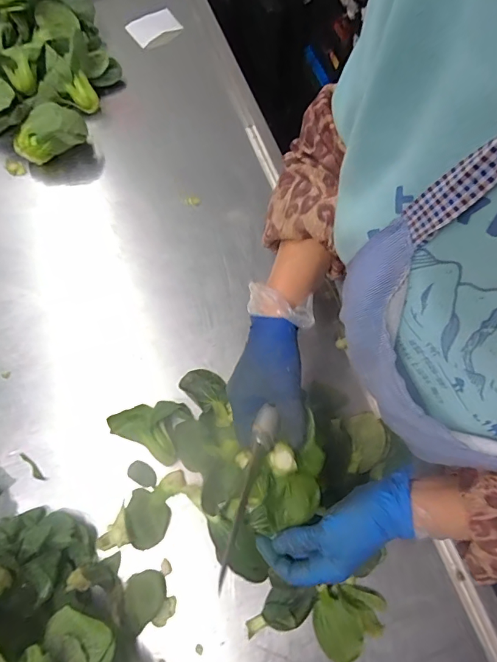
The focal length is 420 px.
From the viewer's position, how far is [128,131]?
0.668m

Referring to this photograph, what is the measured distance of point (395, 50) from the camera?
23.2 centimetres

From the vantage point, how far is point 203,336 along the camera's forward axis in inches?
21.07

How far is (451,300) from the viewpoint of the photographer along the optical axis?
0.845 feet

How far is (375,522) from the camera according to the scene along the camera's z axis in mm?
336

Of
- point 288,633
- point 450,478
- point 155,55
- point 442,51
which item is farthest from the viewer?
point 155,55

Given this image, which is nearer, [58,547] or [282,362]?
[282,362]

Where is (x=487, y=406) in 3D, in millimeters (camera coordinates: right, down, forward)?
(149, 47, 258)

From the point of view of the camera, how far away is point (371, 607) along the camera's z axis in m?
0.432

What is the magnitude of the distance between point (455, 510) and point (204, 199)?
0.488 m

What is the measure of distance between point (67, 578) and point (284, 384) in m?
0.308

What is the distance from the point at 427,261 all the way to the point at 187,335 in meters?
0.339

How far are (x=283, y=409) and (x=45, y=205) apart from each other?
477 millimetres

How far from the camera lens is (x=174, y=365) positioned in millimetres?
519

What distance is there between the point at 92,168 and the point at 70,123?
0.076 m

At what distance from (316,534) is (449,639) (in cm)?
22.2

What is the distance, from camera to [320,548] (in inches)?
13.63

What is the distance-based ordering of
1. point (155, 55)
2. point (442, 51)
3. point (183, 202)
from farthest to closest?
point (155, 55) → point (183, 202) → point (442, 51)

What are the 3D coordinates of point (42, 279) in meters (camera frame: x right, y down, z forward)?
(-0.273, -0.068, 0.550)

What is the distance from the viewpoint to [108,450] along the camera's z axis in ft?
1.579

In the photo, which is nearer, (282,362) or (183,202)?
(282,362)

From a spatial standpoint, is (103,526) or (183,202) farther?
(183,202)

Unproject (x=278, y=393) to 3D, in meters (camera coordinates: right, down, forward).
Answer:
(0.027, 0.055, 0.368)
